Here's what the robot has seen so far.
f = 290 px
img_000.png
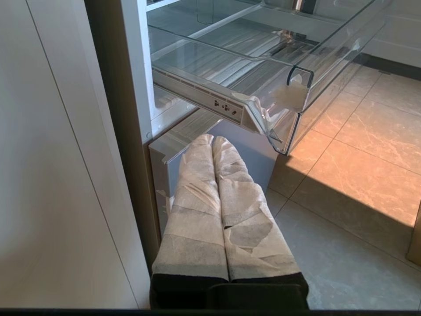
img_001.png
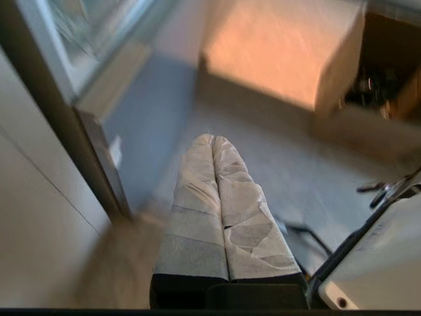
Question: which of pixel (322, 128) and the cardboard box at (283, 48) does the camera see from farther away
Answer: the cardboard box at (283, 48)

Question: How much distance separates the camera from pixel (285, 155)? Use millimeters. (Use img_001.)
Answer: roughly 1440 millimetres

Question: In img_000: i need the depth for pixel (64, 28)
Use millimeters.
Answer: roughly 313 millimetres

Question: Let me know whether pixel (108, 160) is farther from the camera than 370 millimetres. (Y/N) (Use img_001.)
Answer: Y

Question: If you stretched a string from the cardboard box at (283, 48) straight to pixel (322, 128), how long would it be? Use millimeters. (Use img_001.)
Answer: roughly 581 millimetres

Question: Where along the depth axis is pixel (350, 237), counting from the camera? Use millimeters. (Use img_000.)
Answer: roughly 1329 millimetres

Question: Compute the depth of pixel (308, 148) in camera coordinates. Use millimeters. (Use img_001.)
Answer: roughly 1475 millimetres

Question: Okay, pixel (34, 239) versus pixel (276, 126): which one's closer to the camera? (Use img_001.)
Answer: pixel (34, 239)

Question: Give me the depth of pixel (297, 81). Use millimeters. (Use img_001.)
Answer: roughly 1652 millimetres

